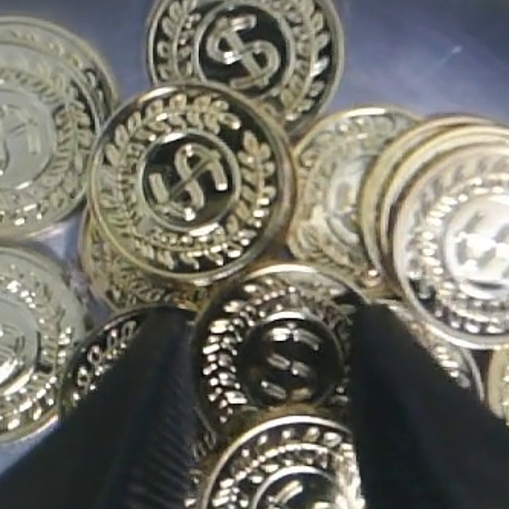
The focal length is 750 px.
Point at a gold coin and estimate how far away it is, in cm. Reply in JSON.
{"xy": [191, 187], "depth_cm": 12.4}
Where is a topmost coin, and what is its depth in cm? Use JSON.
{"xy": [242, 22], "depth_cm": 12.7}
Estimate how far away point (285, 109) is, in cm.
12.7
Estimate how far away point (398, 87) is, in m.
0.13
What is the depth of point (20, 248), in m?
0.13
